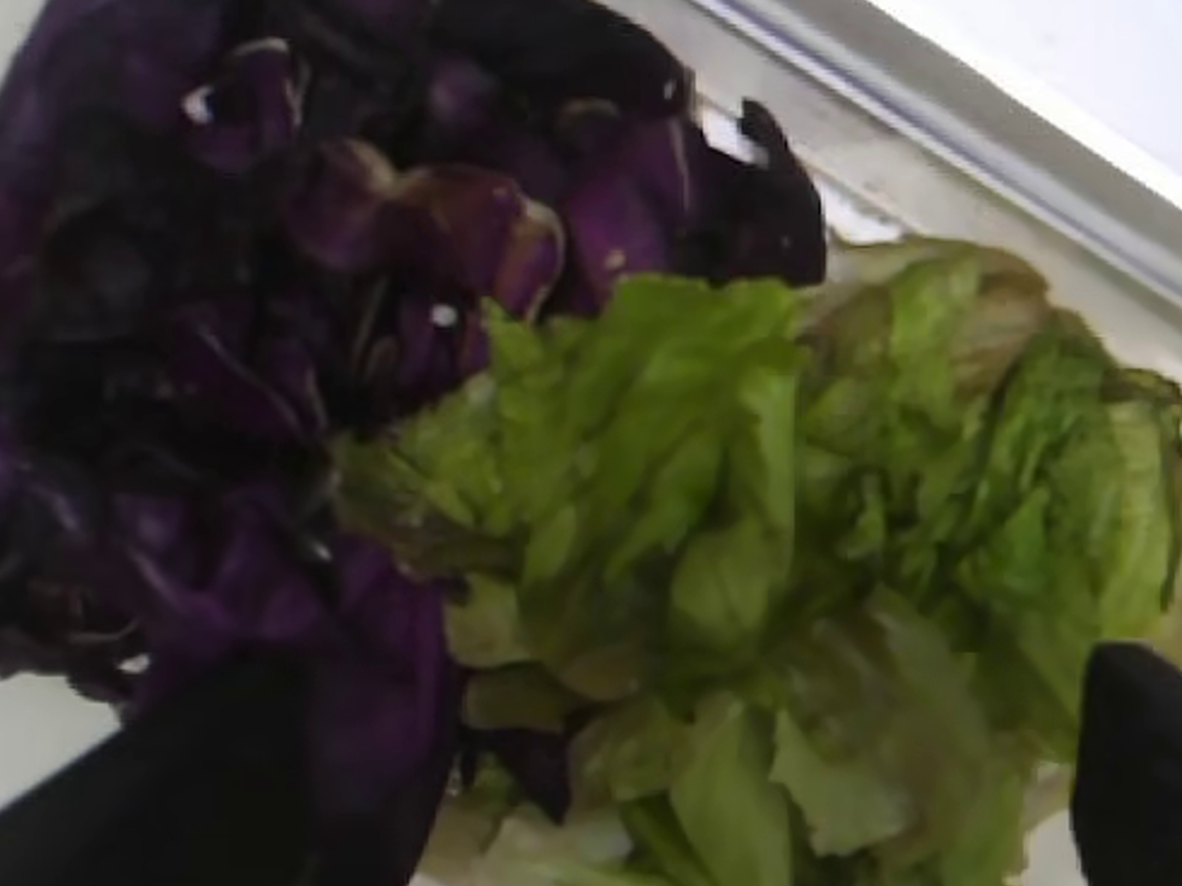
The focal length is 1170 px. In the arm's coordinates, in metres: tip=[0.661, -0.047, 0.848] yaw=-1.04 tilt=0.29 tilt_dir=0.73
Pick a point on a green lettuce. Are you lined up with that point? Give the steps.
Green lettuce: pixel (730, 518)
Where the gripper would land: (706, 655)
Error right in the image ≈ 0.002 m
Error up in the image ≈ 0.017 m
Image right, in the arm's axes = (cos(yaw), sin(yaw)) = (cos(-1.04), sin(-1.04)) = (0.506, -0.862)
Image up, in the arm's axes = (-sin(yaw), cos(yaw)) = (0.862, 0.506)
Move = error right × image right + error up × image up = 0.002 × (0.506, -0.862) + 0.017 × (0.862, 0.506) = (0.016, 0.007) m
Target = tip + move = (0.661, -0.047) + (0.016, 0.007) = (0.677, -0.040) m
Length of the move = √(0.016² + 0.007²) = 0.017 m
Lined up (within 0.02 m)? 0.017 < 0.02, so yes
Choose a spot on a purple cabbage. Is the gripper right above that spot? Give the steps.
Purple cabbage: pixel (234, 232)
Where the gripper would land: (706, 655)
Error right in the image ≈ -0.064 m
Error up in the image ≈ 0.051 m
Image right, in the arm's axes = (cos(yaw), sin(yaw)) = (cos(-1.04), sin(-1.04)) = (0.506, -0.862)
Image up, in the arm's axes = (-sin(yaw), cos(yaw)) = (0.862, 0.506)
Move = error right × image right + error up × image up = -0.064 × (0.506, -0.862) + 0.051 × (0.862, 0.506) = (0.012, 0.081) m
Target = tip + move = (0.661, -0.047) + (0.012, 0.081) = (0.673, 0.034) m
Length of the move = √(0.012² + 0.081²) = 0.082 m
Lined up (within 0.02 m)? 0.082 ≥ 0.02, so no
